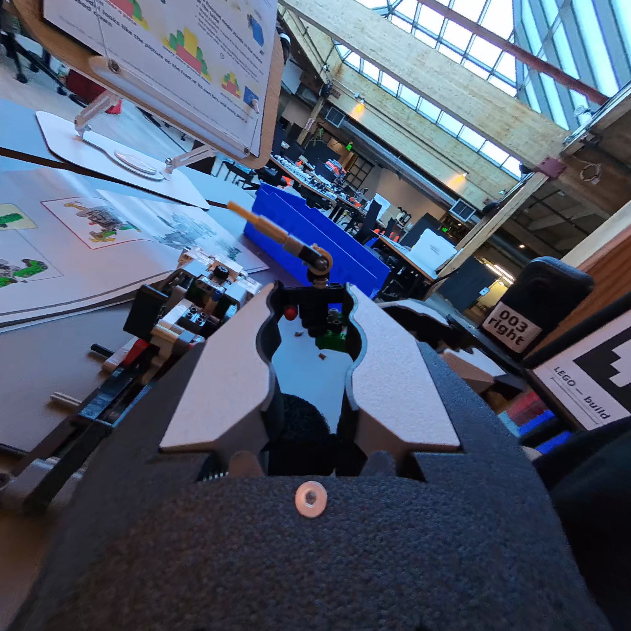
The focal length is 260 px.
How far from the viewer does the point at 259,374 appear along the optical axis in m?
0.081

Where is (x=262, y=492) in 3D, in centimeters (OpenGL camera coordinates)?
(-1.0, -3.4, -5.1)

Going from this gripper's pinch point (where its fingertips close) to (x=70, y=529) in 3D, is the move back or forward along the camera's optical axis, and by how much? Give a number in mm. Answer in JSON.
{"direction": "back", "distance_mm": 104}

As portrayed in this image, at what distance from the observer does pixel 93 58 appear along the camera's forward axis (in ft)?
0.927

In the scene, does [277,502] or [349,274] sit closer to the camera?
[277,502]

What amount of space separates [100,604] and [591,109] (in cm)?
618.2

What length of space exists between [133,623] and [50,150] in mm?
511

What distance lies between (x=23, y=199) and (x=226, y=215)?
1.121 ft

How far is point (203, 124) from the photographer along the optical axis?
1.239 ft

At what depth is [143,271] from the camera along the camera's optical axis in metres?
0.251

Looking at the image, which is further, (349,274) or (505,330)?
(349,274)

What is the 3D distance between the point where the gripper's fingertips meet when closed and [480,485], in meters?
0.115

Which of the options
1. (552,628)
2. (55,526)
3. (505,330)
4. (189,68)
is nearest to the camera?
(552,628)

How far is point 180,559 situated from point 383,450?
47mm

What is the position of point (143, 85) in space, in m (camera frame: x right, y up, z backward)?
(-0.202, 0.271, -0.311)

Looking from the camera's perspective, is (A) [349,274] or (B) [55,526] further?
(A) [349,274]

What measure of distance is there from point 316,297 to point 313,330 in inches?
0.72

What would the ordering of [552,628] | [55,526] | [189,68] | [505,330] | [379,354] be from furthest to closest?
[189,68] → [505,330] → [55,526] → [379,354] → [552,628]

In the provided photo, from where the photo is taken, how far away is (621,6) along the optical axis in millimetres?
3437

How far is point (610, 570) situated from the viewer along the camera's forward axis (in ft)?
0.625

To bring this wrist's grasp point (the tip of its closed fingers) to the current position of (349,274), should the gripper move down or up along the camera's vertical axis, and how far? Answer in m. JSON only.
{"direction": "up", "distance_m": 0.058}

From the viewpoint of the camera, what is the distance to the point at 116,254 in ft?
0.817

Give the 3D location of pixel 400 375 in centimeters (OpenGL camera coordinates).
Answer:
(2.6, -1.8, -8.2)

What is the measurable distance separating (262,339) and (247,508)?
5.6 cm

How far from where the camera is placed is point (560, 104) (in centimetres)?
420.2

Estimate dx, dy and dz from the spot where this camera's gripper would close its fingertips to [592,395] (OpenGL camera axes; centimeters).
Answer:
(51.1, -16.1, -33.5)

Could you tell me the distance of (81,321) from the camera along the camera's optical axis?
197 mm
